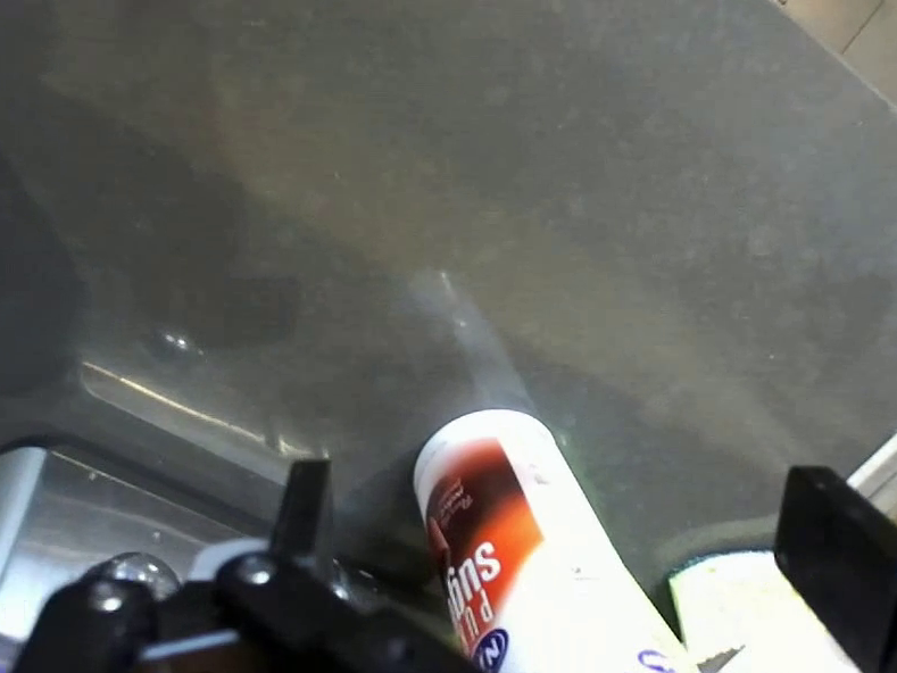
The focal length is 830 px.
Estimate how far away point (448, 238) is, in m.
0.372
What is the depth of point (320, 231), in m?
0.362
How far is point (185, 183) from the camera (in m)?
0.343
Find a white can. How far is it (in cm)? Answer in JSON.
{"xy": [555, 615], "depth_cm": 31.0}
